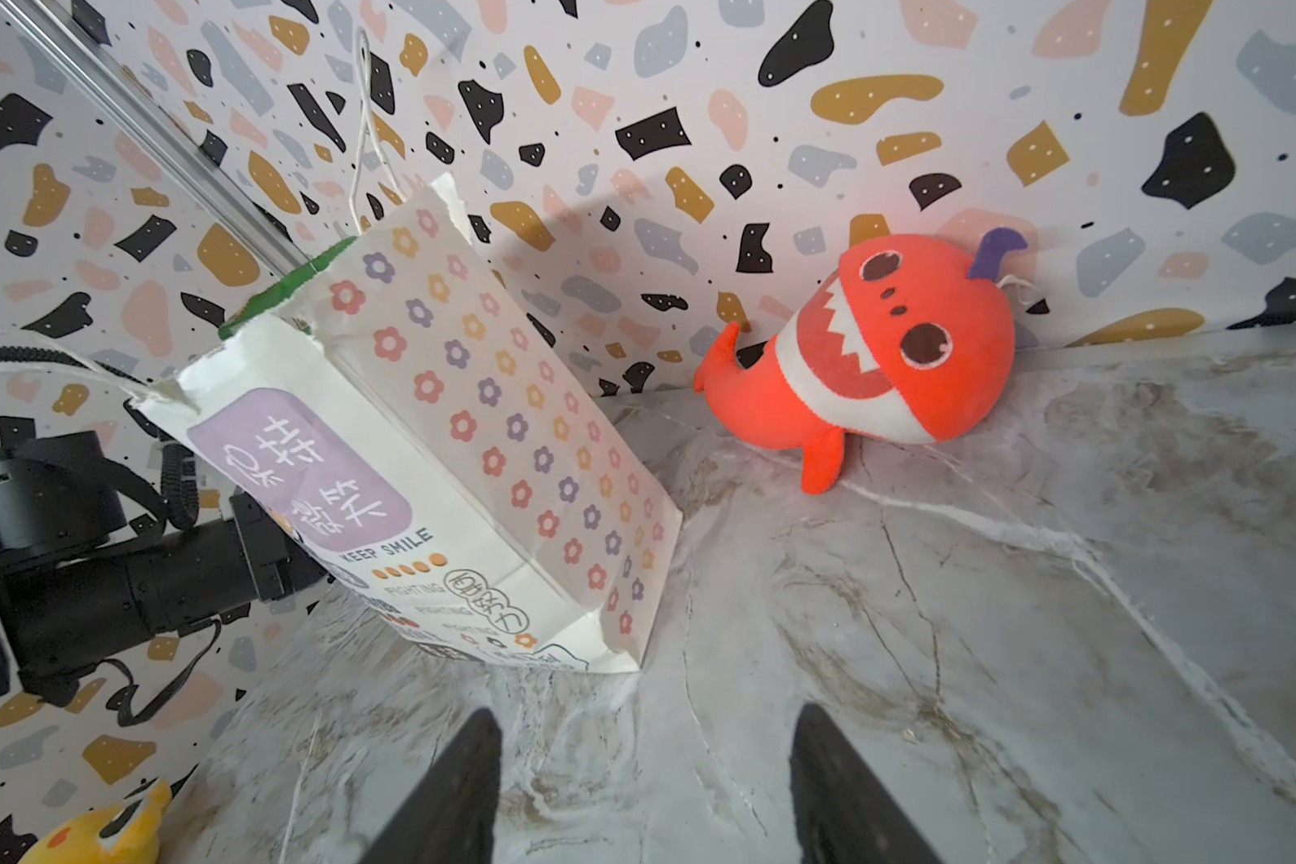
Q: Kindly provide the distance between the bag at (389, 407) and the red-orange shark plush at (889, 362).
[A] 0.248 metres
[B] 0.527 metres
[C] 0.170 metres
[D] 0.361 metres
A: A
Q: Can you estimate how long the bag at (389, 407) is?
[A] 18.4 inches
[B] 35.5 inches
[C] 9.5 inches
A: C
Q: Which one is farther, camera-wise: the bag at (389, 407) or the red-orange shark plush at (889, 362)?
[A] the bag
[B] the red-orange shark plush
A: B
